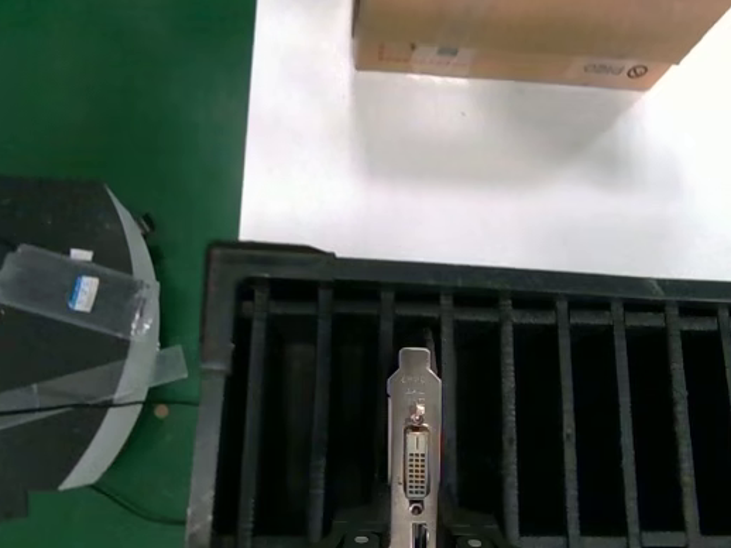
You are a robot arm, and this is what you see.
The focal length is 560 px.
What's the distance from my viewpoint to point (432, 60)? I need it in cm. Just the number.

52.7

Point (621, 506) vs point (165, 72): is the first one nearer the camera? Write 1 for yes and 0 for no.

1

Work out how far point (82, 516) is from the camera's viewpoint. I need it in cm. Just the number.

105.7

Out of point (298, 386) and point (497, 471), which one is the farther away?

point (298, 386)

